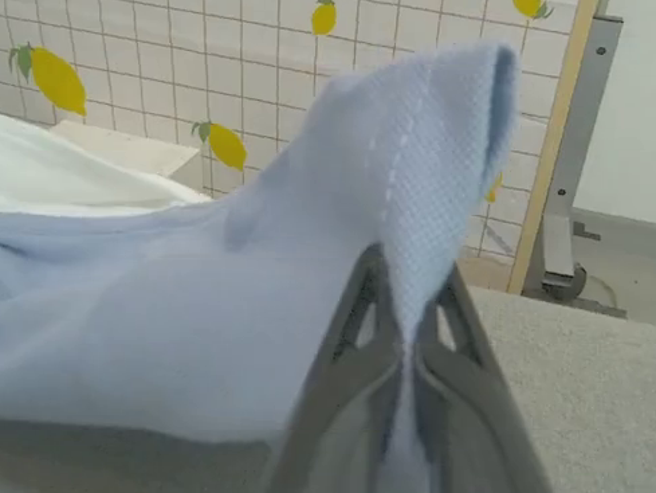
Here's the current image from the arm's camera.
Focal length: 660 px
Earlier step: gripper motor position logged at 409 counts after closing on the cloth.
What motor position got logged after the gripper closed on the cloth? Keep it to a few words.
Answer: 409 counts
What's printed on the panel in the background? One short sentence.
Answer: It has yellow lemons with green leaves over a grid of thin lines on white.
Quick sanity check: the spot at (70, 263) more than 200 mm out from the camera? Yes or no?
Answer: Yes.
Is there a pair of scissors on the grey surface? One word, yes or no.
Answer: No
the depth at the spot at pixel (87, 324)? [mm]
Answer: 190
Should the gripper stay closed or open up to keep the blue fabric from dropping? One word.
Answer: Closed
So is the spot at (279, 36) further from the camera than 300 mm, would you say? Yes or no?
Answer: Yes.
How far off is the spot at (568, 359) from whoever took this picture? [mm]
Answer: 304
